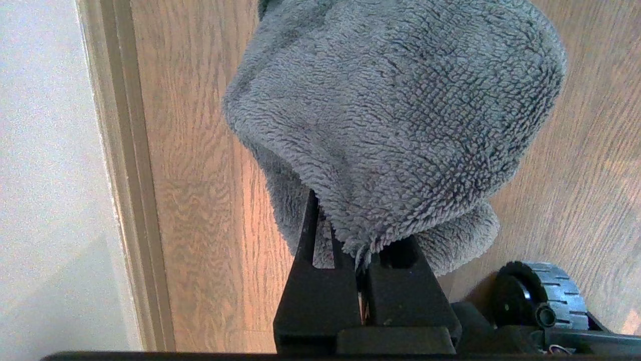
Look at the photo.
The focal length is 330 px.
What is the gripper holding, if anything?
It is holding a fluffy grey cloth.
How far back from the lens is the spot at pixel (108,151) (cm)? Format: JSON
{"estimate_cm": 42.2}
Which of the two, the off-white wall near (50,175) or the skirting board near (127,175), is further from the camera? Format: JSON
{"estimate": "skirting board"}
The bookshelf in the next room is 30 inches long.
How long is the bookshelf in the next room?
The bookshelf is 30 inches long.
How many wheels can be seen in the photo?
One wheel can be seen.
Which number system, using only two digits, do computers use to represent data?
Binary
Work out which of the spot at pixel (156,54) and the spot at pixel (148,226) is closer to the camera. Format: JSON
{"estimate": "spot at pixel (156,54)"}
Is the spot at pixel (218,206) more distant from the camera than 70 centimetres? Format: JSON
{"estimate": false}
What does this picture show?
A black gripper holds a fluffy grey cloth above a wood-look floor, with a pale wall on the left and a black wheel at the lower right.
